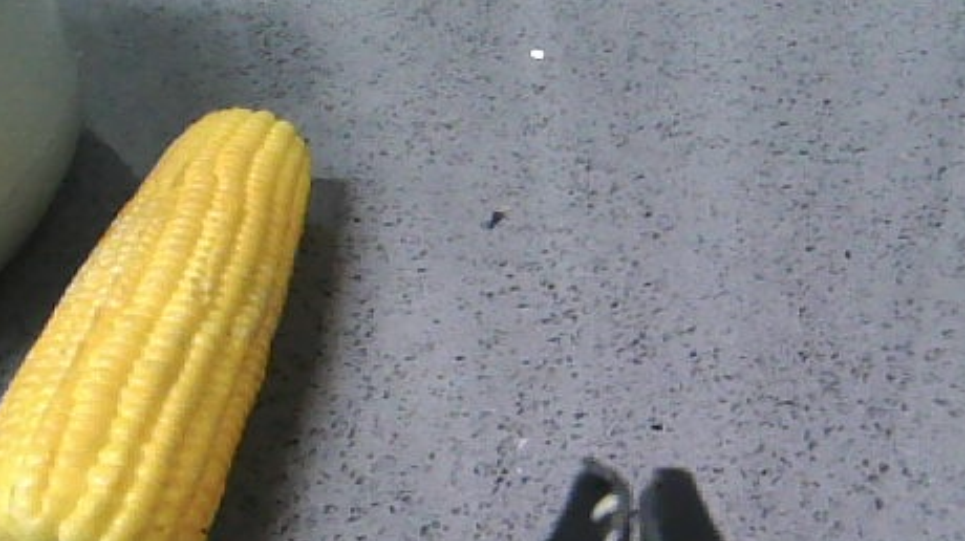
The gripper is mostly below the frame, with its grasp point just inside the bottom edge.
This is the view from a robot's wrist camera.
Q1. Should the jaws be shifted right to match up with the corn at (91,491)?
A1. No

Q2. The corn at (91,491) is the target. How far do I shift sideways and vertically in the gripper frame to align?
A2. Left by 11.1 centimeters, down by 4.7 centimeters

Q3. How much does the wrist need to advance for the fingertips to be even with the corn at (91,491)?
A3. 8.4 centimeters

